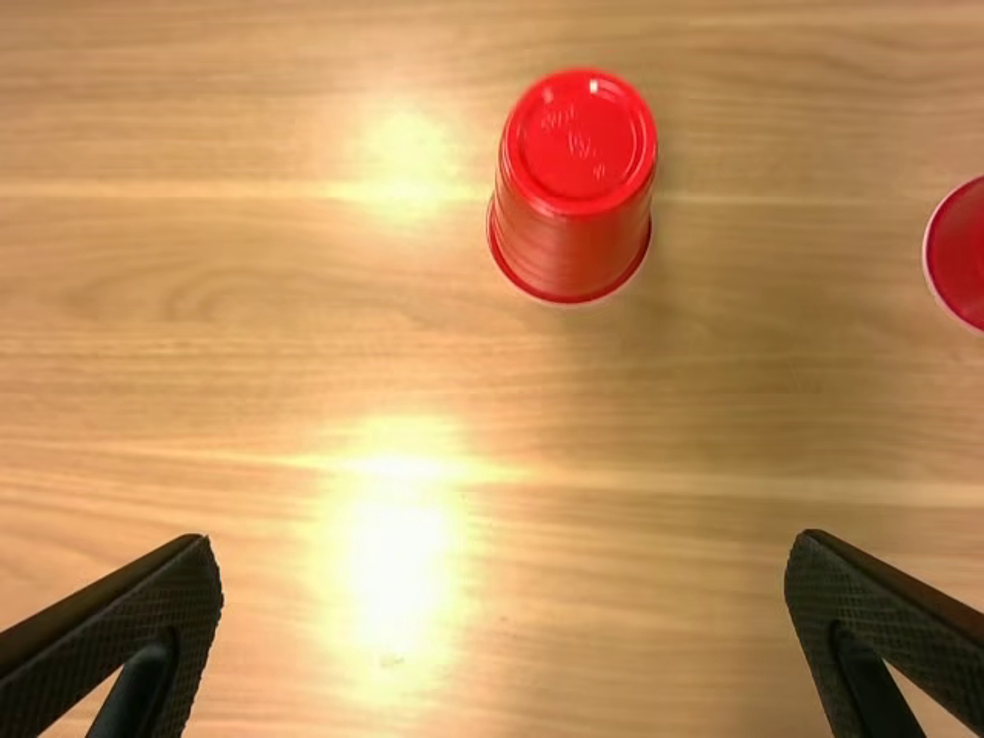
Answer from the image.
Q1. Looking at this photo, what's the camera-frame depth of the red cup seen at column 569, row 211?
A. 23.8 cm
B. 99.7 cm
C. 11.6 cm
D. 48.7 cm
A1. A

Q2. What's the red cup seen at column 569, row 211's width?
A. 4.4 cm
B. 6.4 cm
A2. B

